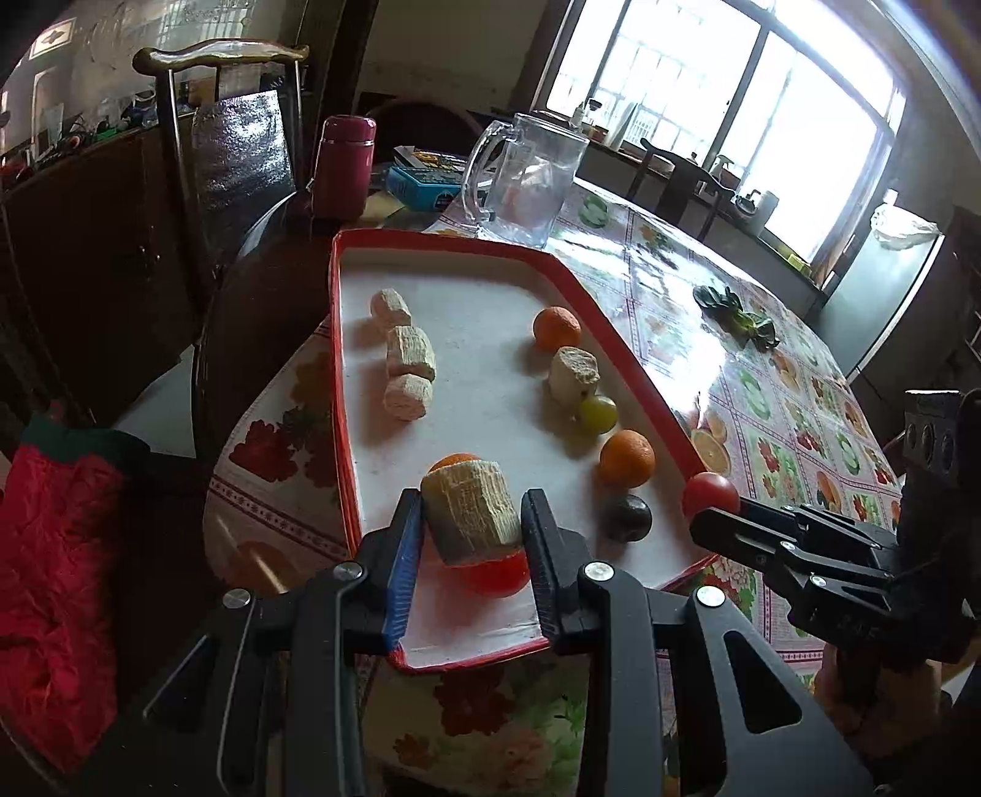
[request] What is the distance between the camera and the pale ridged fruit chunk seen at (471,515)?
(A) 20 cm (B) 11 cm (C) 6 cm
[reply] B
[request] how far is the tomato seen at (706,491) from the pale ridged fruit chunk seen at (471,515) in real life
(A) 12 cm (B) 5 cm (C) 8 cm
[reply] A
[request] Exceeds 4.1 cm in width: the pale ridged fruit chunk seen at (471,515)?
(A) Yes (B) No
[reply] B
